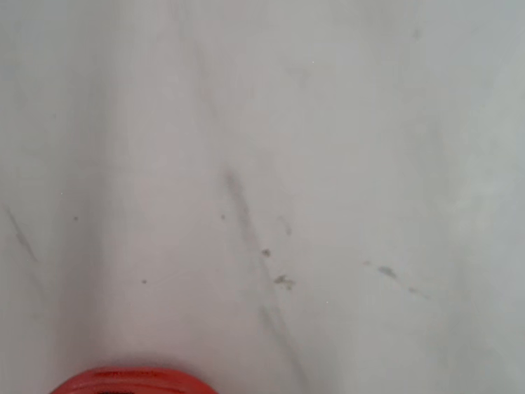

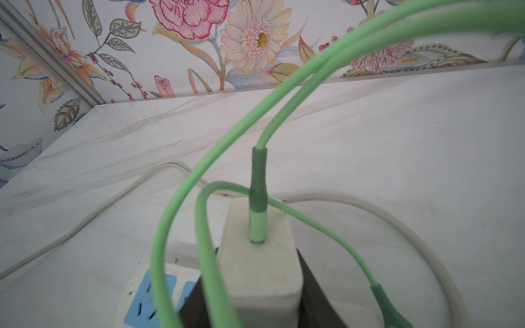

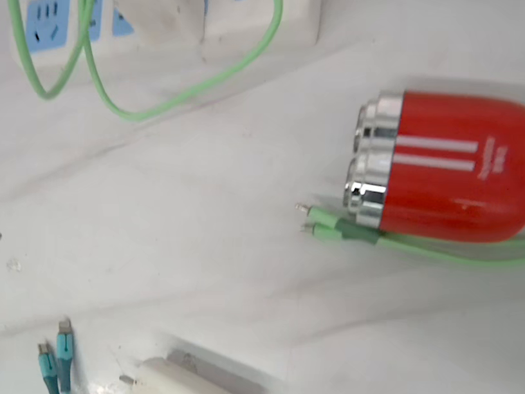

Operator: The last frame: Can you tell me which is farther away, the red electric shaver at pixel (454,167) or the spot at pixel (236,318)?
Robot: The spot at pixel (236,318).
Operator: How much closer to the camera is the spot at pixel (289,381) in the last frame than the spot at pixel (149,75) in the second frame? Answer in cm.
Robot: 21.1 cm.
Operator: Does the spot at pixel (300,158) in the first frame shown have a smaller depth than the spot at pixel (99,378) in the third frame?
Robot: Yes.
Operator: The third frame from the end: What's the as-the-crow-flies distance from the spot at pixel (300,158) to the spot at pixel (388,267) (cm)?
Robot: 2.5 cm.
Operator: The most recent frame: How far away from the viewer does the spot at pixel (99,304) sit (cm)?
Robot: 24.8 cm.
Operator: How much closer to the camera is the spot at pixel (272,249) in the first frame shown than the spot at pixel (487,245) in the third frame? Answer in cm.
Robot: 11.2 cm.
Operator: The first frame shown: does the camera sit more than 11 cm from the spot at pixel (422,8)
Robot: No.
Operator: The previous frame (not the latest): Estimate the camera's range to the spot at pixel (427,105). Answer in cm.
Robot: 21.4 cm.
